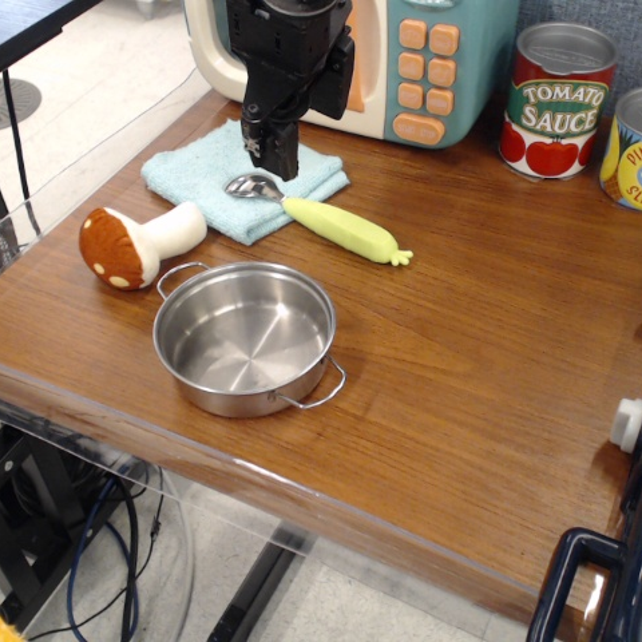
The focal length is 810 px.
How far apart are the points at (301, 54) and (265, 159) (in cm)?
7.5
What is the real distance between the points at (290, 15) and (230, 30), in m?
0.049
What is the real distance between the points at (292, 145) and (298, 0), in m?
0.079
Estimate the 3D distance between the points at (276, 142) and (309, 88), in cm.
4.3
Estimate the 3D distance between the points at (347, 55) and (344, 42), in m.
0.008
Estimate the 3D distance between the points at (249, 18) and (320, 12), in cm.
4.2
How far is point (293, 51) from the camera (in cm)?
40.9
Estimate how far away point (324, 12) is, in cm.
38.6
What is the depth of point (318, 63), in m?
0.429
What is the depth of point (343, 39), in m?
0.459
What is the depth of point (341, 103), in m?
0.488
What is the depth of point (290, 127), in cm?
42.8
